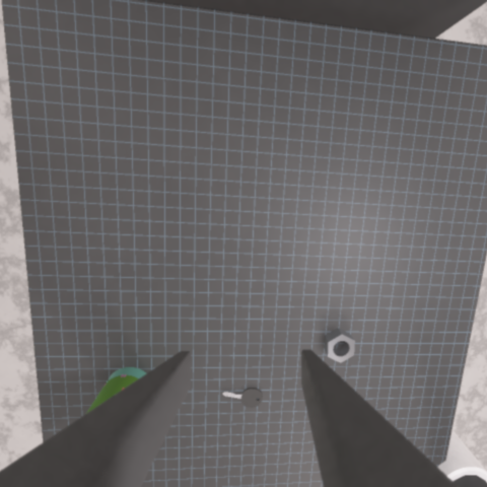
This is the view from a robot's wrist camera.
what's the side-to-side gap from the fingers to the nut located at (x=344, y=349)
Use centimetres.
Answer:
right: 10.2 centimetres
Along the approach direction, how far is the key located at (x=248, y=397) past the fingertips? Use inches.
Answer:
9.7 inches
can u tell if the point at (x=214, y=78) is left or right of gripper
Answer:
left
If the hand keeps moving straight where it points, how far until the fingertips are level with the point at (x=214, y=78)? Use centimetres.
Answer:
18.2 centimetres
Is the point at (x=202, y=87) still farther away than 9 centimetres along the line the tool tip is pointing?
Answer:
yes
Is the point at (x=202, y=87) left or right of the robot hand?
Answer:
left
